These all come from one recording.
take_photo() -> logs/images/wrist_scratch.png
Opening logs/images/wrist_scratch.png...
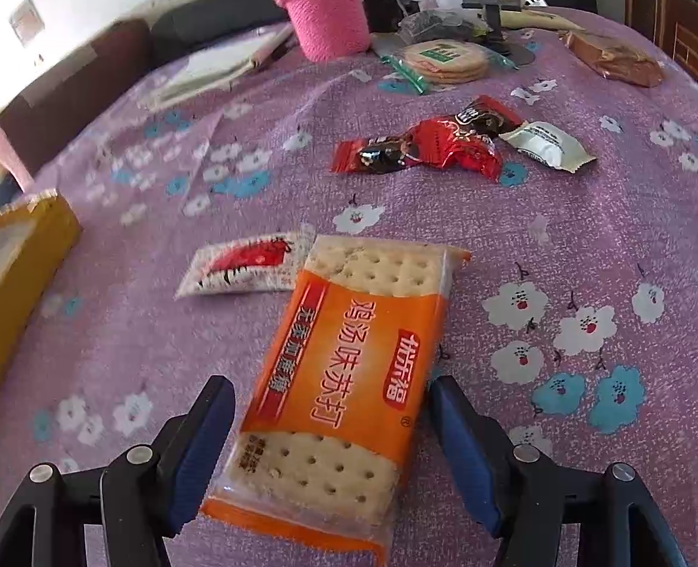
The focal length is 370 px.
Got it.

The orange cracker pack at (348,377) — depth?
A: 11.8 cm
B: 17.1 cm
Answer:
A
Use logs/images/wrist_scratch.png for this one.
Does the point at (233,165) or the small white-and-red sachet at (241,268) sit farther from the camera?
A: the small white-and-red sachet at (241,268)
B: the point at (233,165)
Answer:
B
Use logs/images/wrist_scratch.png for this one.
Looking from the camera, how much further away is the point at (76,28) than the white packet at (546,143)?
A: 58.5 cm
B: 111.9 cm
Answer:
B
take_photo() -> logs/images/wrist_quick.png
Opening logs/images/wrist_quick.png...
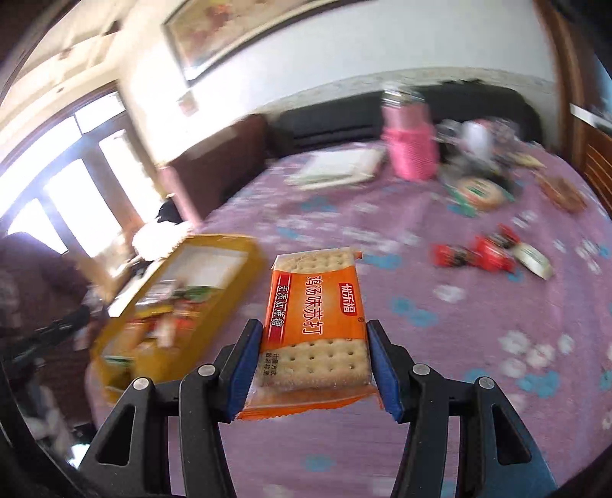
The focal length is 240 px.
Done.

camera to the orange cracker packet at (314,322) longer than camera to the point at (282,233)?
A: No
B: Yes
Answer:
A
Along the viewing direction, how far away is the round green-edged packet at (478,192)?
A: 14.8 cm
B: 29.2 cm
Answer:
B
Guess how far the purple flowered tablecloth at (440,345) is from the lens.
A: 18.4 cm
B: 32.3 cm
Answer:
A
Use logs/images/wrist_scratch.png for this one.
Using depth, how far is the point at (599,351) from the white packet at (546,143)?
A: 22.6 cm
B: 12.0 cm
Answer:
B
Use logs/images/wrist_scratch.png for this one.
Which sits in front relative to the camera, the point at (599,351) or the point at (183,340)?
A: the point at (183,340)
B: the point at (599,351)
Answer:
B
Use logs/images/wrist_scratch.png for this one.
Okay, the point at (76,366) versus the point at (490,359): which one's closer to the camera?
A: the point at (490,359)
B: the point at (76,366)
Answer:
A
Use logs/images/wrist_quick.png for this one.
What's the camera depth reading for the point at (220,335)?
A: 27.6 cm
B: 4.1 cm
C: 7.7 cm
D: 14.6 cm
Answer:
A
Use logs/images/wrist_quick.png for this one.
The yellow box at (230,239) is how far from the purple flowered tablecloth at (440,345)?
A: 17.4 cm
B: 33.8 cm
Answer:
B
